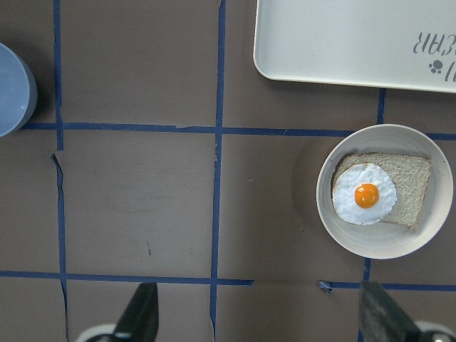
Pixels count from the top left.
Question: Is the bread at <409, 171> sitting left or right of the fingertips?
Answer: right

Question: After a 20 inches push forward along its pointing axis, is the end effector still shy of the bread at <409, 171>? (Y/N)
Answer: N

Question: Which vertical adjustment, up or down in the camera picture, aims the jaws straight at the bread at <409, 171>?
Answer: up

